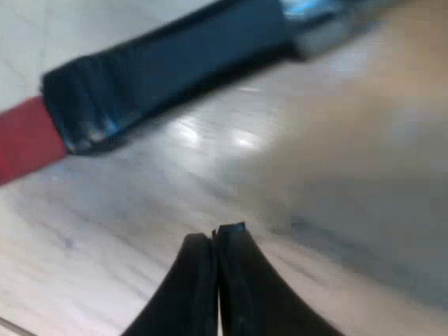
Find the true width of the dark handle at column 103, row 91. 19 millimetres
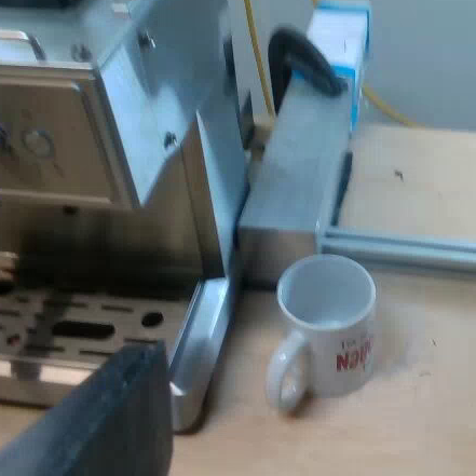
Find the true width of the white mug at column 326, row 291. 74 millimetres
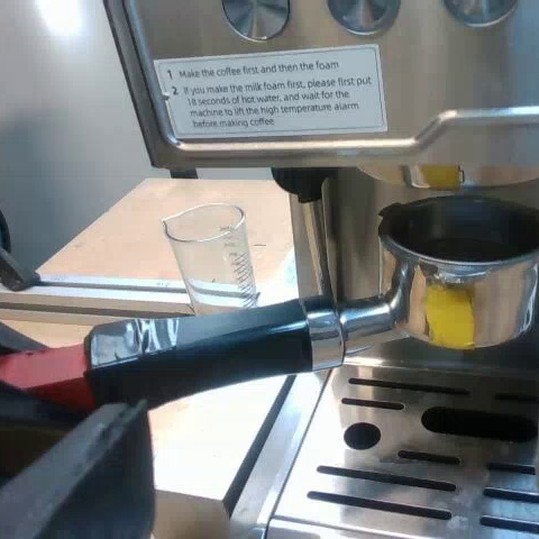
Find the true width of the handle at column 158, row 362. 25 millimetres
